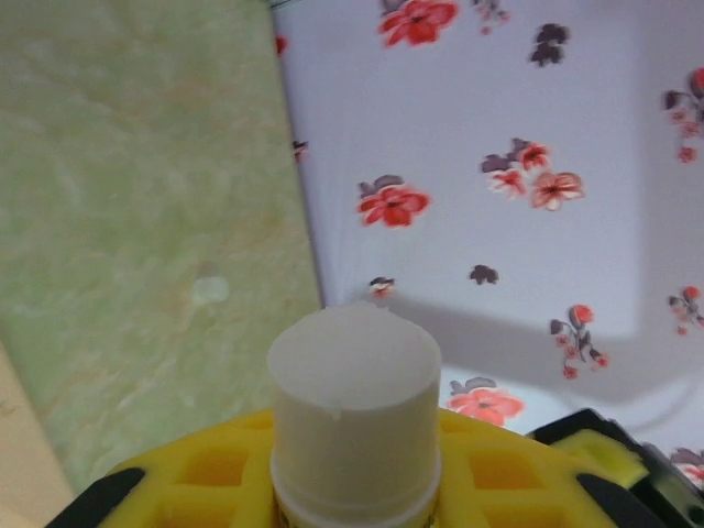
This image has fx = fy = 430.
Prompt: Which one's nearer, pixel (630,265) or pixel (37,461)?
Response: Pixel (37,461)

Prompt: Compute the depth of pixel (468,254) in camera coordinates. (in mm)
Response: 677 millimeters

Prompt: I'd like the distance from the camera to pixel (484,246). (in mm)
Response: 667 millimeters

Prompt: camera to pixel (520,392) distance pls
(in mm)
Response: 686 millimeters

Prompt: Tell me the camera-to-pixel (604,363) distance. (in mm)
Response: 640 millimeters

